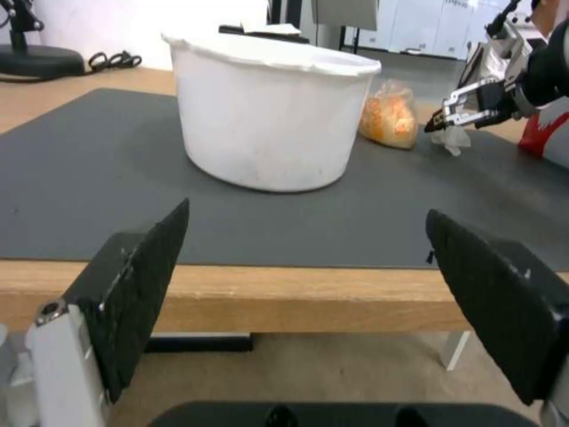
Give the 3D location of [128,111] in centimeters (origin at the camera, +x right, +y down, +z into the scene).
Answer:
(-23.1, -11.3, 42.0)

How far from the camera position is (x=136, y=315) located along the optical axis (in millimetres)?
84

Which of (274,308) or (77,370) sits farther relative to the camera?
(274,308)

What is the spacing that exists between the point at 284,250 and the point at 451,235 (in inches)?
5.34

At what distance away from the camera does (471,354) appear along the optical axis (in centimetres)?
122.9

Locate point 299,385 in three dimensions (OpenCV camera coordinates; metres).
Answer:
(0.053, 0.472, 1.049)

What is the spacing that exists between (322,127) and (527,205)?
0.285 meters

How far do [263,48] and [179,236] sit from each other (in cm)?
34.6

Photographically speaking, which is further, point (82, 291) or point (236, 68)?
point (236, 68)

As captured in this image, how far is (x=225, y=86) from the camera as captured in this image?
0.239m

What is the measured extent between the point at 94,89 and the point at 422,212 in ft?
1.752

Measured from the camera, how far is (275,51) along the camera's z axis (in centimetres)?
40.9

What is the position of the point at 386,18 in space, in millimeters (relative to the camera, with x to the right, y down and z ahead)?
(928, -1338, 2593)

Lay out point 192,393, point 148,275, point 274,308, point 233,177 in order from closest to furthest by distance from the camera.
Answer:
point 148,275 → point 274,308 → point 233,177 → point 192,393

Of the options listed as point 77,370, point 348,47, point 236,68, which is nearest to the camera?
point 77,370

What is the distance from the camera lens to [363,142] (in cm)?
45.1

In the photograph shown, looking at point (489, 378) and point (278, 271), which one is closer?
point (278, 271)

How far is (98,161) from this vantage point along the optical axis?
0.959ft

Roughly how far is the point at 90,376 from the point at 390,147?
1.480ft

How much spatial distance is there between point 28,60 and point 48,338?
650 millimetres

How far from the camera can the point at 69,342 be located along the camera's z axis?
2.50 inches

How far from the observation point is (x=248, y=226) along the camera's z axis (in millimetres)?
243

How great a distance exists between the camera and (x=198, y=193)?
271 mm
